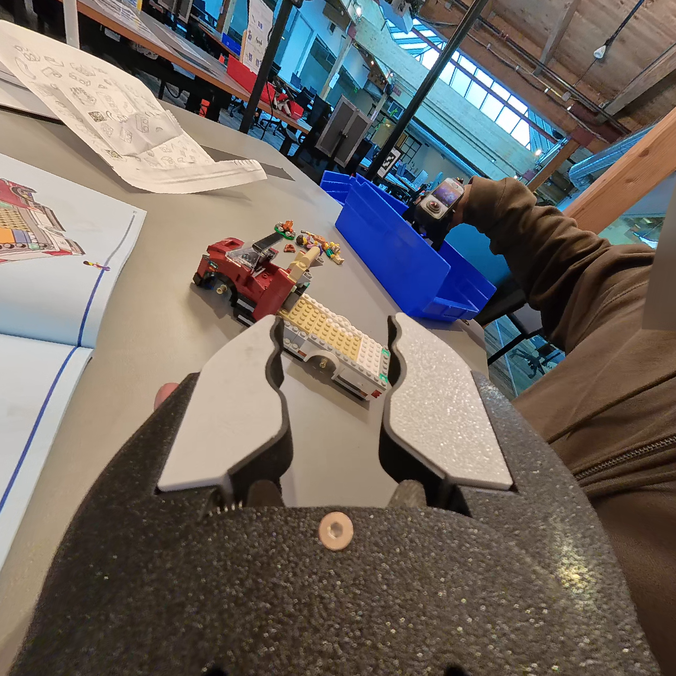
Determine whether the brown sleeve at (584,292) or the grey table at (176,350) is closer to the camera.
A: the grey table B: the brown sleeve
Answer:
A
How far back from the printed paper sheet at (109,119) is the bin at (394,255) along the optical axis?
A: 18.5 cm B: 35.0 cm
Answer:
A
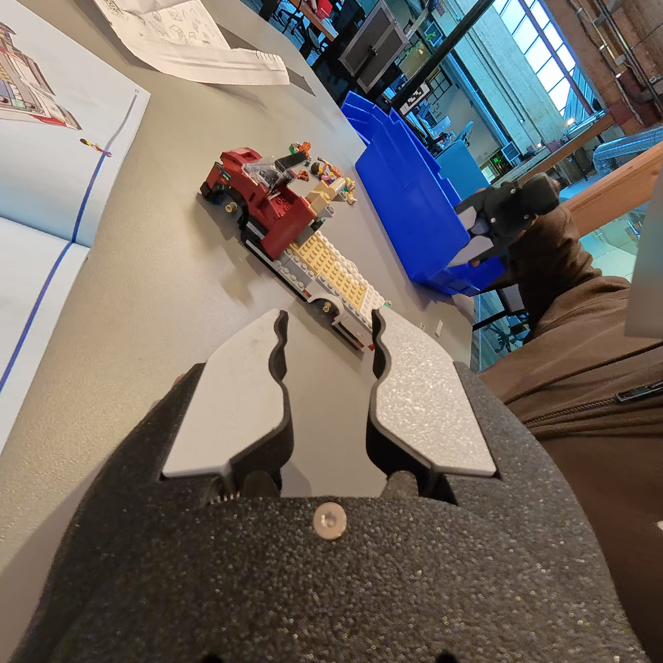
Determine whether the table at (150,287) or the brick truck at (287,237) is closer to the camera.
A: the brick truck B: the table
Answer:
B
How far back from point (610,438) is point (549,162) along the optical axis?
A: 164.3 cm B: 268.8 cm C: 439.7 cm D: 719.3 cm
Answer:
C
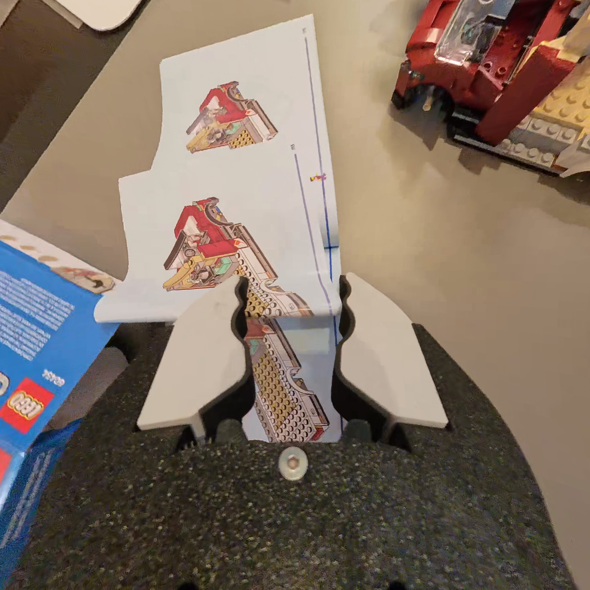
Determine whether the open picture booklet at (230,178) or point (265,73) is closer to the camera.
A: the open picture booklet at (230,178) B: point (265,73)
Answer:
A
